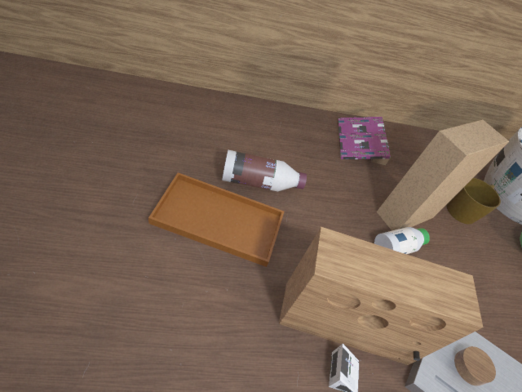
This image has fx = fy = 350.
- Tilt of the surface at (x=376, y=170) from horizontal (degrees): 0
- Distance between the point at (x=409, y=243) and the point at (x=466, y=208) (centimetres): 18.4
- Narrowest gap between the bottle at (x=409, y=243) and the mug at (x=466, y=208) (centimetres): 12.5
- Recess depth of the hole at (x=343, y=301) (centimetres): 0.3
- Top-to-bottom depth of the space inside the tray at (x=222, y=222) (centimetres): 1.2
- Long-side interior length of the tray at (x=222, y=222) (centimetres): 19.1
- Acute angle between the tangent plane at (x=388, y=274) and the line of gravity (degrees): 90
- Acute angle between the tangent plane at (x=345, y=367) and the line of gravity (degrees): 47
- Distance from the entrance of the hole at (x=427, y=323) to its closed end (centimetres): 0.6
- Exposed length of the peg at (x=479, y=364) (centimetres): 2.0
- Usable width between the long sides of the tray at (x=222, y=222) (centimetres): 10.0
